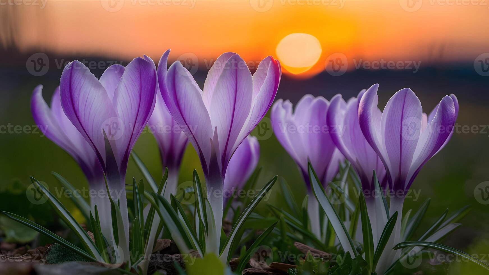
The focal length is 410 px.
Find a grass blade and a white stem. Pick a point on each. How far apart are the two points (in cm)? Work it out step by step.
Grass blade: pixel (331, 214), depth ≈ 19.2 cm
White stem: pixel (217, 224), depth ≈ 17.4 cm
Offset in the image plane ≈ 5.2 cm
Depth offset = 19.2 - 17.4 = 1.8 cm
Distance = √(offset in the image plane² + depth offset²) = √(5.2² + 1.8²) = 5.5 cm
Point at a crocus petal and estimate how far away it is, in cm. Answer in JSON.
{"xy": [231, 104], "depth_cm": 16.7}
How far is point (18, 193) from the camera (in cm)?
25.0
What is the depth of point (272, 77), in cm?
16.8
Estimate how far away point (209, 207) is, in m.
0.170
